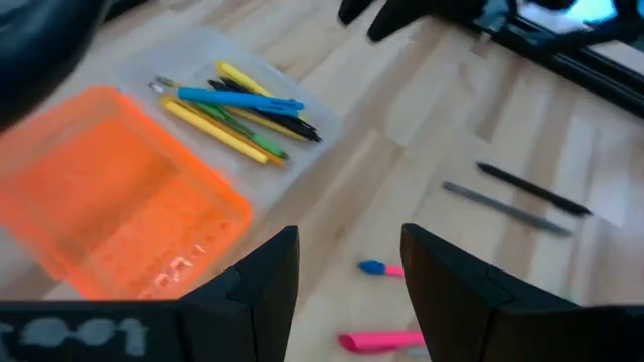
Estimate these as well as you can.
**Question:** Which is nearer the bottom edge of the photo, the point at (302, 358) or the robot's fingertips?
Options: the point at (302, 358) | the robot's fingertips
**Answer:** the point at (302, 358)

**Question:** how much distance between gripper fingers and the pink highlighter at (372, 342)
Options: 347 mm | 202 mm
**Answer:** 202 mm

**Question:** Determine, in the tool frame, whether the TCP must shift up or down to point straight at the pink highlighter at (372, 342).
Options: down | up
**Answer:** down

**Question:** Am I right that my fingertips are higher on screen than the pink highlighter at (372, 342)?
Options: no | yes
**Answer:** yes

